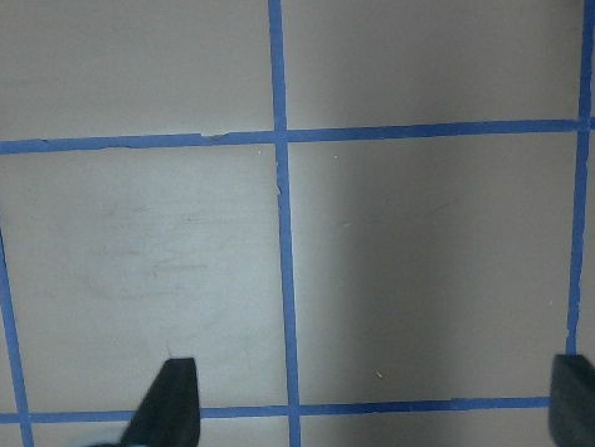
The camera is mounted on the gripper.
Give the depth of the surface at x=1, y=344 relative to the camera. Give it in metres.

0.523 m

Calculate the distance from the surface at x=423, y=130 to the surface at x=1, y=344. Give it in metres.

0.402 m

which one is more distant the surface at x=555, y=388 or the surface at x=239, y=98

The surface at x=239, y=98

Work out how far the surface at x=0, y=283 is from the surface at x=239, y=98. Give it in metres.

0.257 m

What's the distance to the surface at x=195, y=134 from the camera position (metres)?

0.474 m

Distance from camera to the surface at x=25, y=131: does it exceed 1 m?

Nope

